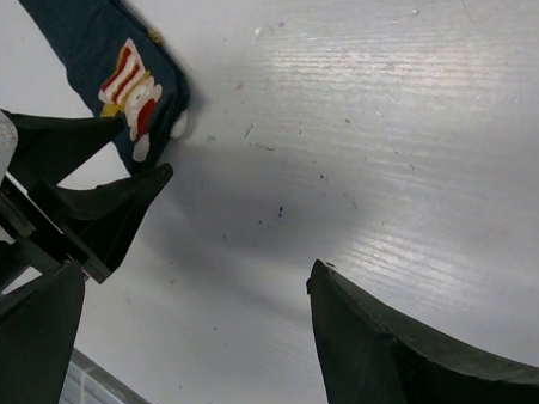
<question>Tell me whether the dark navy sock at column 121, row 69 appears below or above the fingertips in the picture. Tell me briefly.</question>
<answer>The dark navy sock at column 121, row 69 appears above the fingertips in the picture.</answer>
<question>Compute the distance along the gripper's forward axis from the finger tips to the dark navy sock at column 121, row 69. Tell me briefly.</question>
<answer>I'd say 216 mm.</answer>
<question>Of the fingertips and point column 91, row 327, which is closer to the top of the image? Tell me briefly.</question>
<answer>The fingertips are closer to the top edge than point column 91, row 327.</answer>
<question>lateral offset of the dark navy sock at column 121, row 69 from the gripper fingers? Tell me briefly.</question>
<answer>62 mm left, more or less.</answer>
